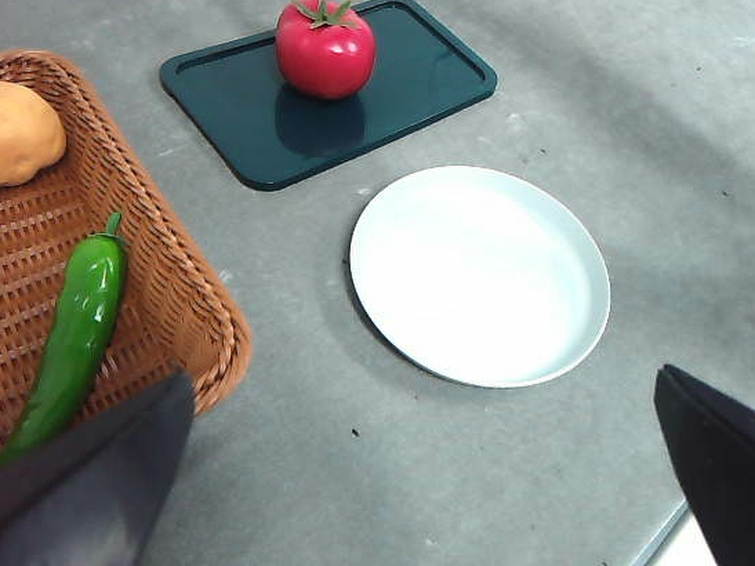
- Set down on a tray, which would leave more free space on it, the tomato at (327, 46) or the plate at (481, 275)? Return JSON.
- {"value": "the tomato"}
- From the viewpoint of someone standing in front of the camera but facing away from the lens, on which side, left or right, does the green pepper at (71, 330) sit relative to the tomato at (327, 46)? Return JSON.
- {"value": "left"}
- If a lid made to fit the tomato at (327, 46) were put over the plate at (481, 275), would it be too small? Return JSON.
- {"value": "yes"}
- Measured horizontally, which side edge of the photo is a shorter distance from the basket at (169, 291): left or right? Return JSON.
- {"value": "left"}
